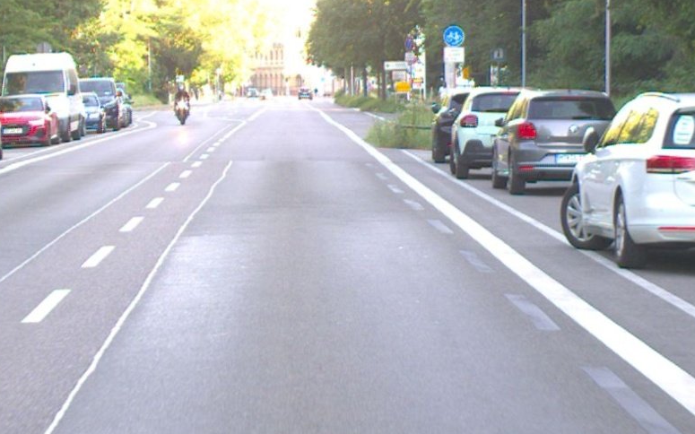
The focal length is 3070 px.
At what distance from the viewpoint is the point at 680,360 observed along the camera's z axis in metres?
17.3

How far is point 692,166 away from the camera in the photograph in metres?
24.8

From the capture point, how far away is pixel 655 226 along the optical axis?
25003 millimetres

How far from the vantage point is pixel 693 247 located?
24.9 m

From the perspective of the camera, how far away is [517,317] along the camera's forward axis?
782 inches

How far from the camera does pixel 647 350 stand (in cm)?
1789
